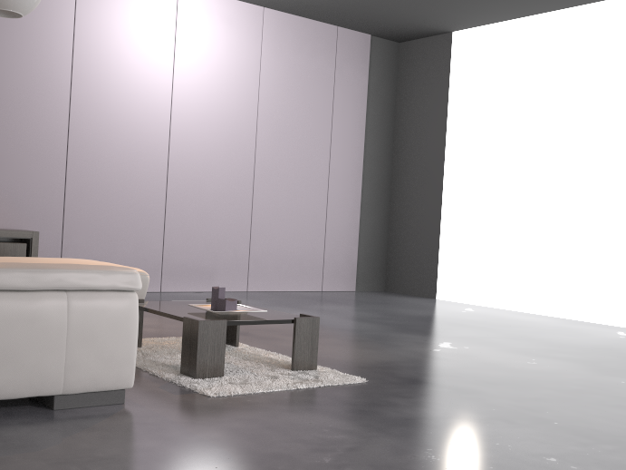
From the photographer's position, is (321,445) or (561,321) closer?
(321,445)

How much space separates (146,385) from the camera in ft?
11.7

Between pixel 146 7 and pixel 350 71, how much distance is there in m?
2.54

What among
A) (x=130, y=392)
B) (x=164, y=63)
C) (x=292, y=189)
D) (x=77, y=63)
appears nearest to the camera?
(x=130, y=392)

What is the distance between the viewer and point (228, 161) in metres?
8.28

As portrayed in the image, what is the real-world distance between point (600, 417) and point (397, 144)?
6.49 m

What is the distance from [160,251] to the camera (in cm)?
787

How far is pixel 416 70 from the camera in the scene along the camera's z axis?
9415 millimetres

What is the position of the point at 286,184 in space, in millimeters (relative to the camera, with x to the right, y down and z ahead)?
(-285, -547, 8728)

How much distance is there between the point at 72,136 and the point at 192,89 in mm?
1322

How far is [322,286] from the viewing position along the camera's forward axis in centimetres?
910

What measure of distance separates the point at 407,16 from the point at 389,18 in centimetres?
22

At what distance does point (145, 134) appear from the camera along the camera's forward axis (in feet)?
25.3

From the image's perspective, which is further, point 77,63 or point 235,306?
point 77,63

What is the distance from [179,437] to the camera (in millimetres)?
2742

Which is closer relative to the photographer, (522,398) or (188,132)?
(522,398)

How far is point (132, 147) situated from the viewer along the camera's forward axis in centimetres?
764

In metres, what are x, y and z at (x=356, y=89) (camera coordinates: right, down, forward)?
(0.50, -1.68, 9.26)

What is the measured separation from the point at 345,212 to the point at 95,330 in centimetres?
633

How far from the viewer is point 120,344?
3.13 metres

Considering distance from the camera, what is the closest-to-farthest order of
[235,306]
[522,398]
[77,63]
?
1. [522,398]
2. [235,306]
3. [77,63]

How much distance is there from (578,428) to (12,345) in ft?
7.18

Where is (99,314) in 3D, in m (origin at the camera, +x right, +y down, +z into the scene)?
(-0.81, 0.30, 3.07)
